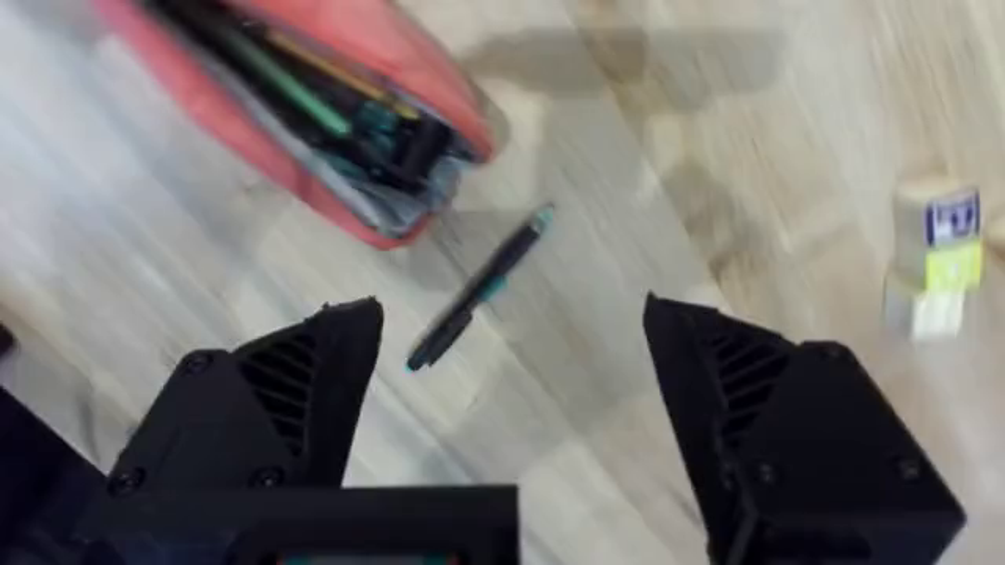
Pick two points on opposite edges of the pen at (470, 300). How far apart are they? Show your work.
Physical size ≈ 14.3 cm
Edge pixels: (411, 369), (553, 206)
Size in pixels = √((553 - 411)² + (369 - 206)²) = 216 px
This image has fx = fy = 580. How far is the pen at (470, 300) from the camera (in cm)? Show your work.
Depth = focal length × physical size / size in pixels = 580 × 14.3 / 216 = 38.4 cm
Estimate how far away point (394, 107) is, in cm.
30.1
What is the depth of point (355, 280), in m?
0.37
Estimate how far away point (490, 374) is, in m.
0.40
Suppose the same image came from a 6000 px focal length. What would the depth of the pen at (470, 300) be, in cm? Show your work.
Depth = focal length × physical size / size in pixels = 6000 × 14.3 / 216 = 397.2 cm
